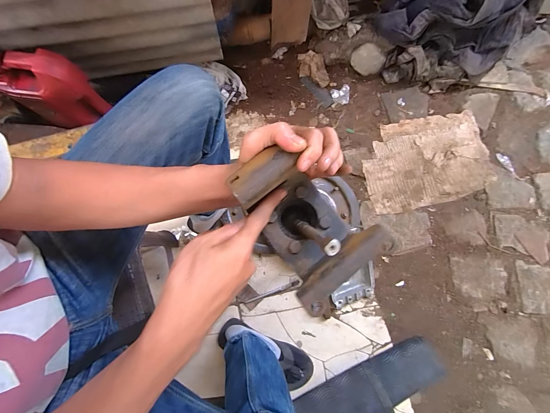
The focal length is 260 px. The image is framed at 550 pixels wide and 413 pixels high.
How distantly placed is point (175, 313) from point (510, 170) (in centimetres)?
109.0

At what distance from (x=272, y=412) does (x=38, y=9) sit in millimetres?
860

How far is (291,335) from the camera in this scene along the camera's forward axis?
743mm

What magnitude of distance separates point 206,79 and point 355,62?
0.700 metres

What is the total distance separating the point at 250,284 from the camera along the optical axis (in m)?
0.768

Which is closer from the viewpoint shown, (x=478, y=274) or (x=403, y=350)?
(x=403, y=350)

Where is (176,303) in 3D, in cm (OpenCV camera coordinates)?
(-8.1, 8.0, 21.6)

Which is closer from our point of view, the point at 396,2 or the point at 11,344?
the point at 11,344

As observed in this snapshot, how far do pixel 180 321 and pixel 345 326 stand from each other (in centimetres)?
65.7

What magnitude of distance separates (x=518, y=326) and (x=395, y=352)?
0.376 meters

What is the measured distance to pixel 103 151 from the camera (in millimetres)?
340

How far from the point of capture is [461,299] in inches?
30.28

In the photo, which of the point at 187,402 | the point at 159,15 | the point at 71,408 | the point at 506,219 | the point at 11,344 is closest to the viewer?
the point at 71,408

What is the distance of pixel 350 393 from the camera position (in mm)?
660

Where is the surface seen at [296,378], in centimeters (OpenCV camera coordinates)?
(5.7, 44.9, 68.9)

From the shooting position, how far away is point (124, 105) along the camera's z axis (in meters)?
0.341

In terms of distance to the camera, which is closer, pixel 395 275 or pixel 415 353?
pixel 415 353

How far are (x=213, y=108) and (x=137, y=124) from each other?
0.341ft

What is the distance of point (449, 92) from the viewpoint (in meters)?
0.934

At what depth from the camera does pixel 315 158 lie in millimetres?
248

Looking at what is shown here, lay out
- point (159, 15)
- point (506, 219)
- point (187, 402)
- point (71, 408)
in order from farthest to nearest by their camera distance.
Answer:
point (506, 219)
point (159, 15)
point (187, 402)
point (71, 408)

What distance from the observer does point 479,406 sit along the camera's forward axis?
68.6 cm

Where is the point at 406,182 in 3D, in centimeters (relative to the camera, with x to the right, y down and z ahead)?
(42.1, -7.8, 84.8)
